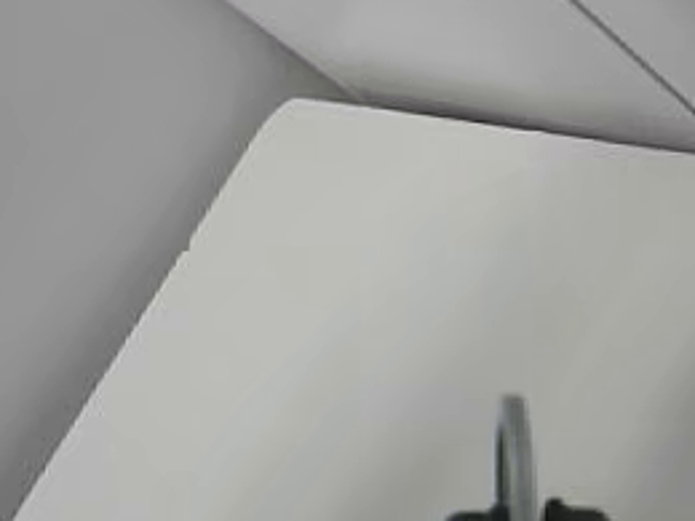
Work out how far the spot at pixel (295, 383) is from the camera's viewpoint.
=> 56.1 centimeters
Give me the range from the camera to the spot at pixel (191, 137).
=> 81.7 centimeters
Give me the direct distance from the spot at pixel (169, 362) to the spot at pixel (191, 137).
=> 17.5 centimeters
